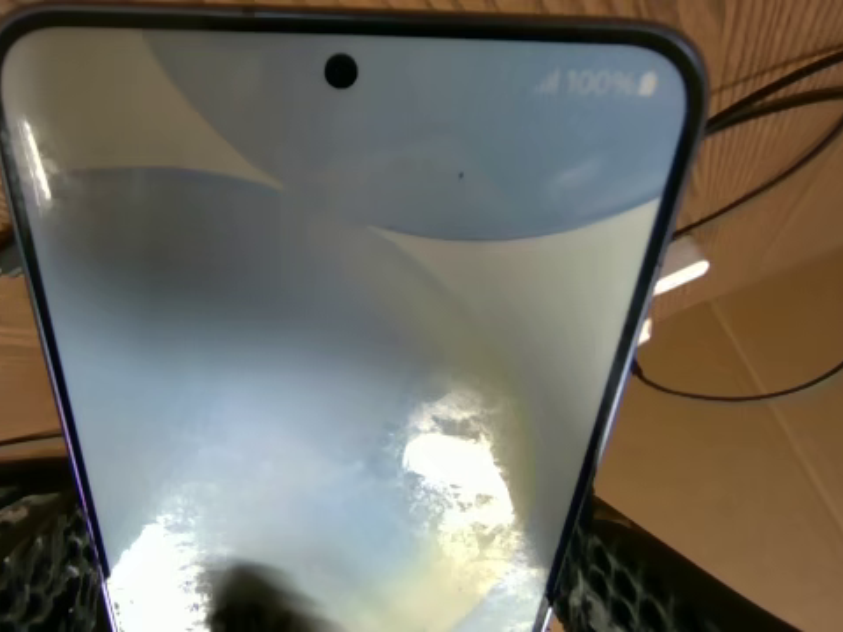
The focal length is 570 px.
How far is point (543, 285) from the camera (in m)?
0.068
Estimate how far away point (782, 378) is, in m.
0.731
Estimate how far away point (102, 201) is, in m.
0.064
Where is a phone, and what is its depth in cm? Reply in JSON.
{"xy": [345, 202], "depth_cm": 6.4}
